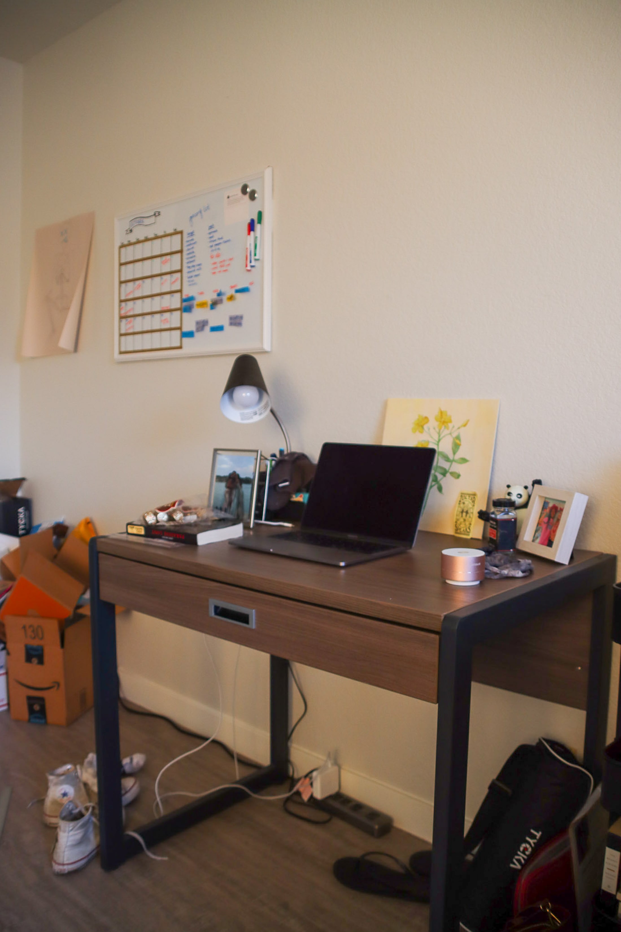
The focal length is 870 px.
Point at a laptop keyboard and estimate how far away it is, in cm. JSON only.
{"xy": [332, 541], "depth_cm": 167.8}
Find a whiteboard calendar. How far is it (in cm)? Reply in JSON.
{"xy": [195, 274], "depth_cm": 225.6}
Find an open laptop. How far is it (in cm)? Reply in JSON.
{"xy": [357, 505], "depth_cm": 174.0}
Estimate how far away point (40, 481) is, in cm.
288.4
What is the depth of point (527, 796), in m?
1.543
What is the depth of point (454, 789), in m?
1.231
